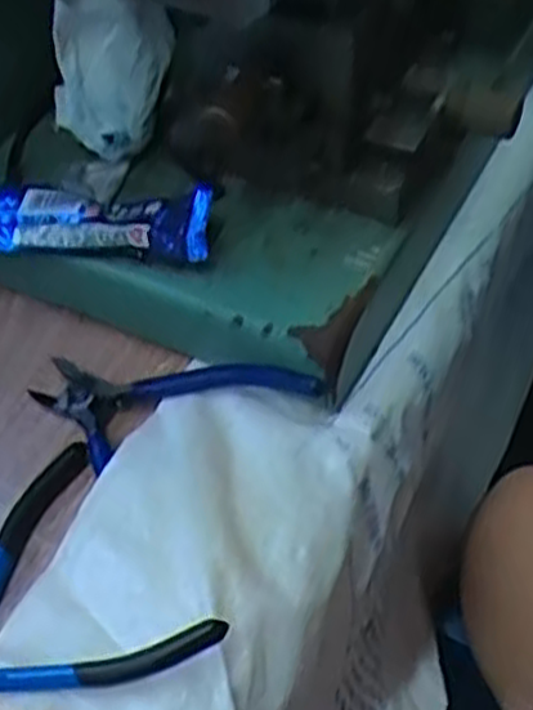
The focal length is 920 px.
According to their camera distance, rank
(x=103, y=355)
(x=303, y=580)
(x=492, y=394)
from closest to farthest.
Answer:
(x=303, y=580), (x=103, y=355), (x=492, y=394)

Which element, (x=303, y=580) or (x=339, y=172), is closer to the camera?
(x=303, y=580)

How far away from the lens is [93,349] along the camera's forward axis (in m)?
0.425

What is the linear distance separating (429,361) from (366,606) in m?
0.183

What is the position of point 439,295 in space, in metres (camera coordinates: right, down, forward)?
(0.080, -0.027, 0.426)

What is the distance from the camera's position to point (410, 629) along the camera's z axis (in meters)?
0.600

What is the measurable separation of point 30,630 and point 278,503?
0.103 meters

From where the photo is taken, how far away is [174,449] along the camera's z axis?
1.213 ft

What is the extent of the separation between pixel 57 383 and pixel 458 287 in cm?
18.8

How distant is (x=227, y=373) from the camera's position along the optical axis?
0.391 meters

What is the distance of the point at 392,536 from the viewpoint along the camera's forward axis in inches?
19.64

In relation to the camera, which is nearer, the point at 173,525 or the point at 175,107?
the point at 173,525

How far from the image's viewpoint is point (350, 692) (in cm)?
49.5

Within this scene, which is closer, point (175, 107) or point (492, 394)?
point (175, 107)

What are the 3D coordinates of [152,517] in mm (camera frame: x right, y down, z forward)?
(-43, 61, 347)

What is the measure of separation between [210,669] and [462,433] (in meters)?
0.424

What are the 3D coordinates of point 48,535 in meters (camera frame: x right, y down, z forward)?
(-0.086, 0.071, 0.363)

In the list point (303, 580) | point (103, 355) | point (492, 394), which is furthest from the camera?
point (492, 394)

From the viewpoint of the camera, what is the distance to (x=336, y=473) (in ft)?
1.209

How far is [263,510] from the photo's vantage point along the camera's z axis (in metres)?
0.353

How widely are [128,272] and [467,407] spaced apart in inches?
14.70

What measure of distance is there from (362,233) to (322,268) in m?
0.025

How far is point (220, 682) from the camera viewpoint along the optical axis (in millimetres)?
308
